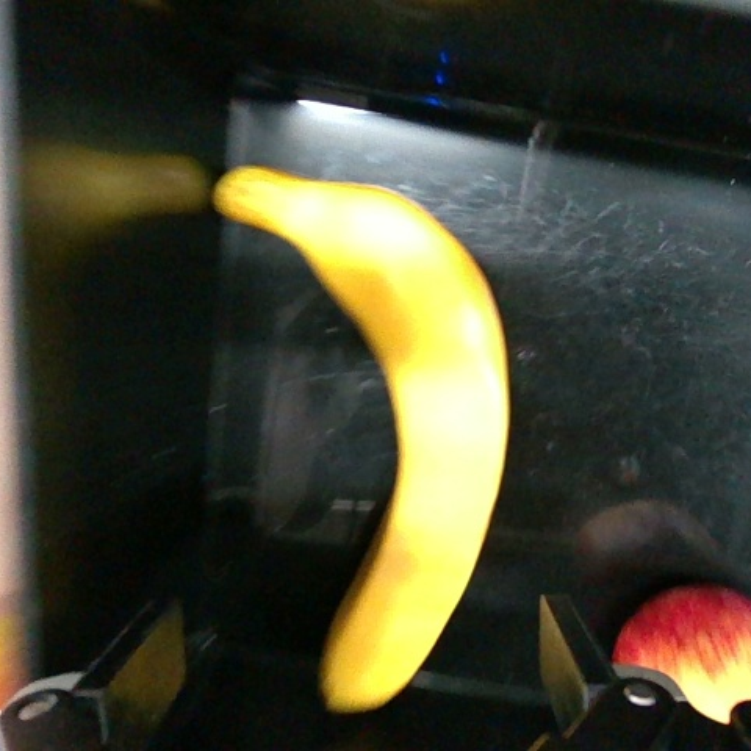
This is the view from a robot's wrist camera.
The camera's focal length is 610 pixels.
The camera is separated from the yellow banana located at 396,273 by 17.0 cm.
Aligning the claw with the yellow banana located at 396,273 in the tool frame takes 0.8 cm to the right and 9.2 cm up.
